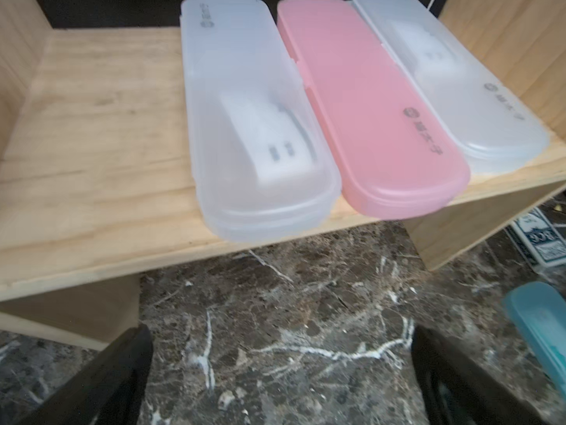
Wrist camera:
what's the in-plane offset to the frosted case seen at (254, 128) from the tool tip's line
Answer:
1.8 centimeters left; 5.2 centimeters up
How far away does the frosted case seen at (254, 128) sit from the point where this was shot?
Answer:
Roughly 14.5 centimeters
